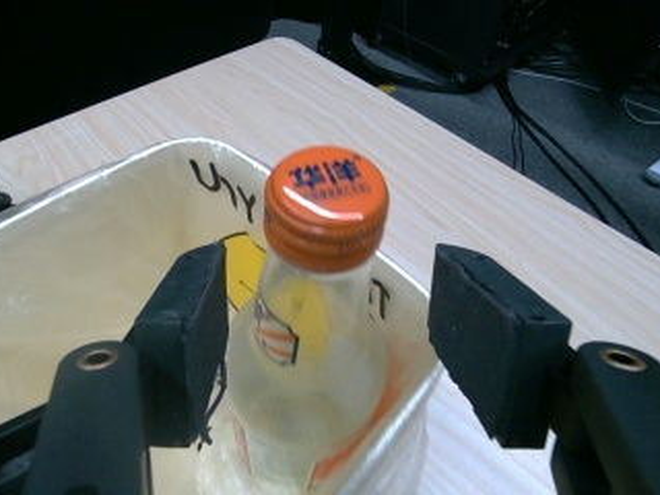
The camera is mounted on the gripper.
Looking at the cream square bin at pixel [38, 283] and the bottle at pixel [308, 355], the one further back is the cream square bin.
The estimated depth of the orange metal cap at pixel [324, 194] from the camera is 4 inches.
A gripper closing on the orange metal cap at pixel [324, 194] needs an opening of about 1 inch.
